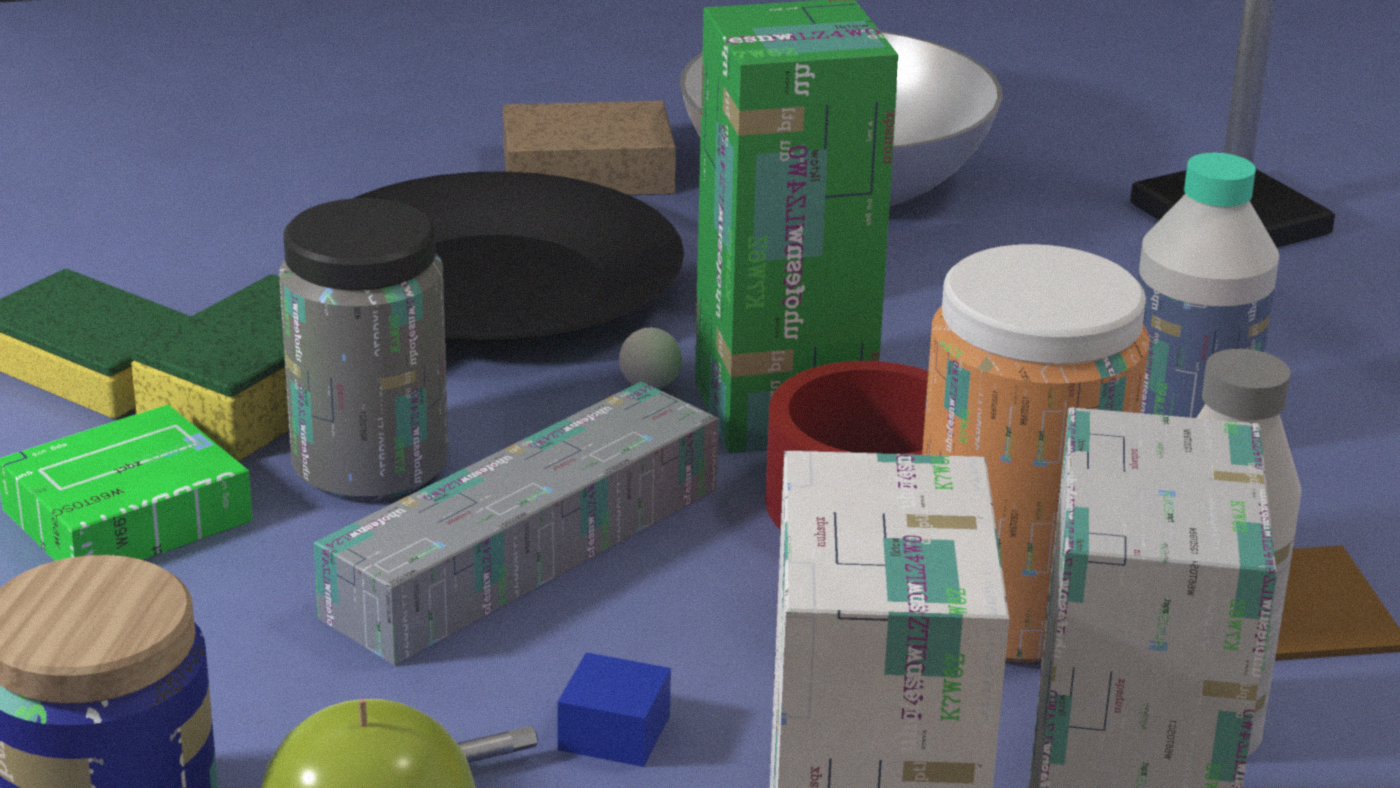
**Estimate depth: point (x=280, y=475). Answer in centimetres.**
113.9 centimeters

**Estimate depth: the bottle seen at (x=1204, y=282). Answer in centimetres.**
112.4 centimeters

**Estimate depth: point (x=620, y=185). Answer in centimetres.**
140.7 centimeters

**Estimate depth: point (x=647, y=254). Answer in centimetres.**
131.2 centimeters

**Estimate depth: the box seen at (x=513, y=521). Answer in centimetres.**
103.7 centimeters

